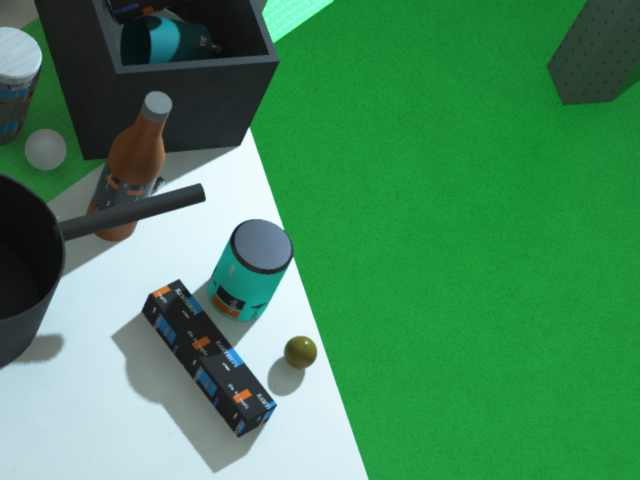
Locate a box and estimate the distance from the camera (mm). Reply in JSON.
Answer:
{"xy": [208, 358], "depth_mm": 2508}

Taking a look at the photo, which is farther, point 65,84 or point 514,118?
point 514,118

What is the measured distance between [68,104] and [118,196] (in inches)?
7.95

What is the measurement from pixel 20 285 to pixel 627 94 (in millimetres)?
1884

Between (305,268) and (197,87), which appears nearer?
(197,87)

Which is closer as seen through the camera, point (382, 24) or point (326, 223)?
point (326, 223)

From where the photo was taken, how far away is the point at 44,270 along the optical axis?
250.3 cm

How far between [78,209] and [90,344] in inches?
7.13

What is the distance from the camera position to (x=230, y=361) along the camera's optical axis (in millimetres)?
2514

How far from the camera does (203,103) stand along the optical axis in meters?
2.628

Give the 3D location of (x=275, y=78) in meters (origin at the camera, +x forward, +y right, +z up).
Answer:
(3.919, -0.077, 0.280)

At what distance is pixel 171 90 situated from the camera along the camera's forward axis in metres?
2.583

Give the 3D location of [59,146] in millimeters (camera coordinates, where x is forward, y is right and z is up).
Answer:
(2599, -300, 108)

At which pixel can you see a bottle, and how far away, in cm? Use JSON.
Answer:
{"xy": [132, 164], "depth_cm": 248.7}

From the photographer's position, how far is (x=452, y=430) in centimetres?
362.4

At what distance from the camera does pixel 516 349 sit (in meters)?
3.752

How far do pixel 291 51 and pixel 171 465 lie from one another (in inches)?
63.41

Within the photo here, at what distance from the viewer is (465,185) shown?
391.4cm

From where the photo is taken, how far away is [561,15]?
421.2cm
